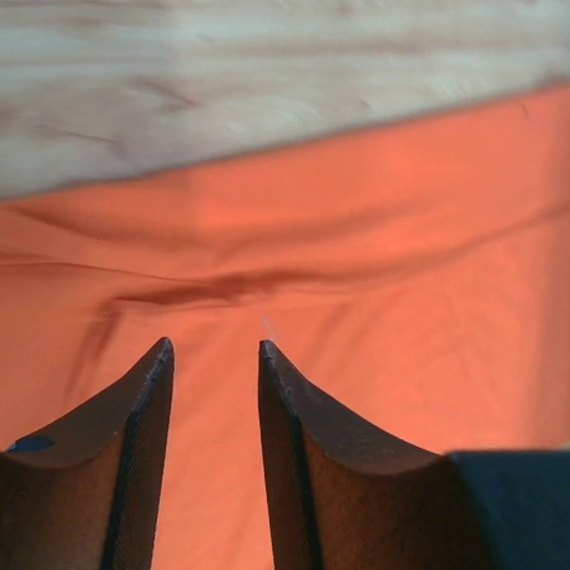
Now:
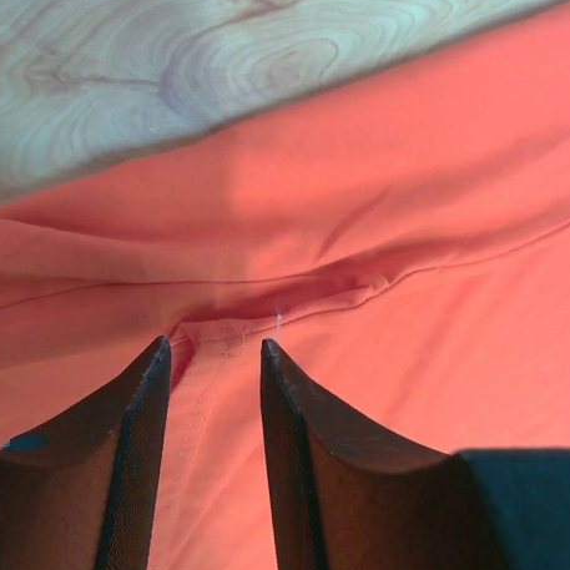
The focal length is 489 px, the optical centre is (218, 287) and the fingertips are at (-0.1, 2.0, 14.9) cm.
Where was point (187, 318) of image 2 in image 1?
[116, 297]
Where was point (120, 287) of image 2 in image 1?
[70, 268]
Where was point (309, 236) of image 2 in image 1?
[207, 253]
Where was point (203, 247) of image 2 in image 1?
[133, 250]
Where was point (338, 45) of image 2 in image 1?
[234, 132]
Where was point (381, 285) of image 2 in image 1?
[261, 295]
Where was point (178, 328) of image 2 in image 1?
[111, 303]
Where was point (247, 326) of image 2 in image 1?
[160, 310]
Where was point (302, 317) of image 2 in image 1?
[200, 310]
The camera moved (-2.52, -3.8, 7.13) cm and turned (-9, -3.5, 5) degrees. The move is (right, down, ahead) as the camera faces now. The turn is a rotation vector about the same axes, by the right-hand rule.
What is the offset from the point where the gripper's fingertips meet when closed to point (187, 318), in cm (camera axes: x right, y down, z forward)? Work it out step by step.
Same point in image 1: (116, 297)
Lens distortion: small
Corrected for the turn = (116, 297) rotated by (9, 3.5, -5) degrees = (144, 228)
Parallax in y = 228 - 318 = -90 px
Pixels from centre = 228 - 287 = -59 px
Depth = (focal length * move down - pixels from centre * move ahead) / parallax = (489 * (-3.8) - (-59) * 7.13) / (-90) = (-1858.2 - (-420.67)) / (-90) = -1437.53 / (-90) = 16.0 cm
Right of the camera = (x - centre x) * depth / focal length = (187 - 218) * 16.0 / 489 = -1.0 cm
Down from the camera = (y - centre y) * depth / focal length = (318 - 287) * 16.0 / 489 = 1.0 cm
From the fingertips = (right, down, depth) - fingertips = (-1.0, 1.0, 16.0) - (-0.1, 2.0, 14.9) = (-0.9, -1.0, 1.1) cm
Between the fingers? maybe
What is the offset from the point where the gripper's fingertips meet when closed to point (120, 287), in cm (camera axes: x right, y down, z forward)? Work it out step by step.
Same point in image 1: (70, 268)
Lens distortion: small
Corrected for the turn = (70, 268) rotated by (9, 3.5, -5) degrees = (95, 203)
Parallax in y = 203 - 287 = -84 px
Pixels from centre = 203 - 287 = -84 px
Depth = (focal length * move down - pixels from centre * move ahead) / parallax = (489 * (-3.8) - (-84) * 7.13) / (-84) = (-1858.2 - (-598.92)) / (-84) = -1259.28 / (-84) = 15.0 cm
Right of the camera = (x - centre x) * depth / focal length = (120 - 218) * 15.0 / 489 = -3.0 cm
Down from the camera = (y - centre y) * depth / focal length = (287 - 287) * 15.0 / 489 = 0.0 cm
From the fingertips = (right, down, depth) - fingertips = (-3.0, 0.0, 15.0) - (-0.1, 2.0, 14.9) = (-2.9, -2.0, 0.1) cm
Between the fingers? no
